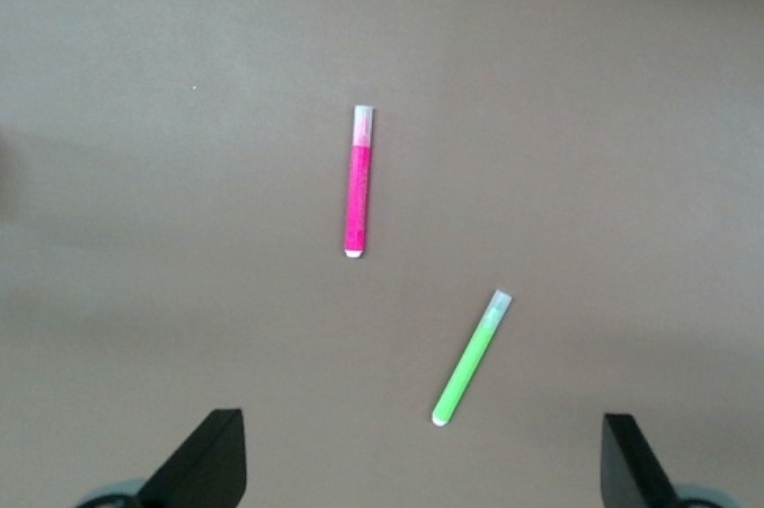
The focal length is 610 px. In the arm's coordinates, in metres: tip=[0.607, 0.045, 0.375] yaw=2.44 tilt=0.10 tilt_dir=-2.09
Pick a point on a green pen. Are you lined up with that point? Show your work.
Green pen: at (494, 311)
Where the gripper would land: (462, 267)
Gap right in the image ≈ 0.027 m
Gap up in the image ≈ -0.038 m
Image right, in the arm's axes = (cos(yaw), sin(yaw)) = (cos(2.44), sin(2.44)) = (-0.764, 0.645)
Image up, in the arm's axes = (-sin(yaw), cos(yaw)) = (-0.645, -0.764)
Move = gap right * image right + gap up * image up = 0.027 * (-0.764, 0.645) + (-0.038) * (-0.645, -0.764) = (0.004, 0.046) m
Goal = tip + move = (0.607, 0.045) + (0.004, 0.046) = (0.611, 0.091) m
Length of the move = sqrt(0.004^2 + 0.046^2) = 0.046 m
Lined up (within 0.02 m)? 0.046 >= 0.02, so no
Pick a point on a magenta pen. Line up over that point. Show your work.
Magenta pen: at (363, 112)
Where the gripper would land: (462, 267)
Gap right in the image ≈ -0.085 m
Gap up in the image ≈ 0.138 m
Image right, in the arm's axes = (cos(yaw), sin(yaw)) = (cos(2.44), sin(2.44)) = (-0.764, 0.645)
Image up, in the arm's axes = (-sin(yaw), cos(yaw)) = (-0.645, -0.764)
Move = gap right * image right + gap up * image up = -0.085 * (-0.764, 0.645) + 0.138 * (-0.645, -0.764) = (-0.024, -0.160) m
Goal = tip + move = (0.607, 0.045) + (-0.024, -0.160) = (0.583, -0.115) m
Length of the move = sqrt((-0.024)^2 + (-0.160)^2) = 0.162 m
Lined up before moving (within 0.02 m)? 0.162 >= 0.02, so no
